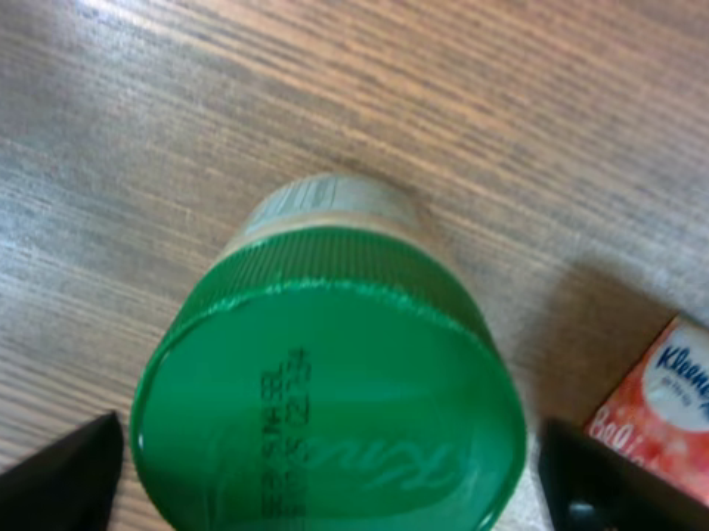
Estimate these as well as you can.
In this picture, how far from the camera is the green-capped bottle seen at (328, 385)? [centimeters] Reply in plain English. The green-capped bottle seen at (328, 385) has a depth from the camera of 8cm.
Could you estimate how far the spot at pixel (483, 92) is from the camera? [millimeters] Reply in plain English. The spot at pixel (483, 92) sits 138mm from the camera.
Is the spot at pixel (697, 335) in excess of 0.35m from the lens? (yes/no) No.
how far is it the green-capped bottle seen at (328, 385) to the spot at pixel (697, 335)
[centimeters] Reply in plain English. The 3D distance between the green-capped bottle seen at (328, 385) and the spot at pixel (697, 335) comes to 14cm.
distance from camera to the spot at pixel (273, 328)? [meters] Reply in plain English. The spot at pixel (273, 328) appears at a camera distance of 0.07m.
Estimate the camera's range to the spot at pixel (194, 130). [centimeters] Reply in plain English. In this image, the depth of the spot at pixel (194, 130) is roughly 14cm.
